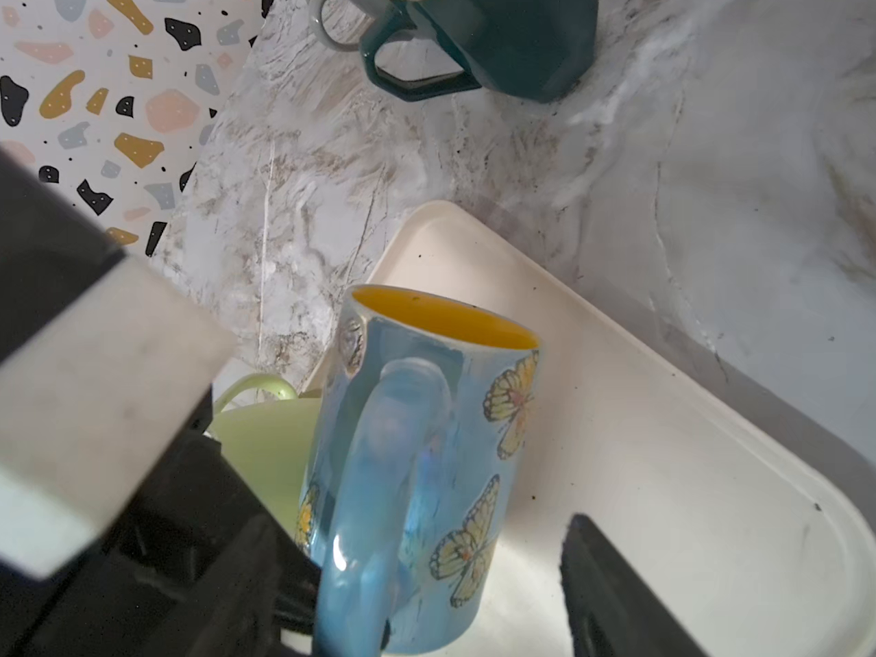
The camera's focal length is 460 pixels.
1. After the wrist spins the camera 360 degrees about its viewing axis, where does the tray at (741, 536) appear, left or right?
right
2. Using clock directions with 12 straight ahead, is the tray at (741, 536) nearer 9 o'clock or 3 o'clock for someone behind the camera facing the same way?
3 o'clock
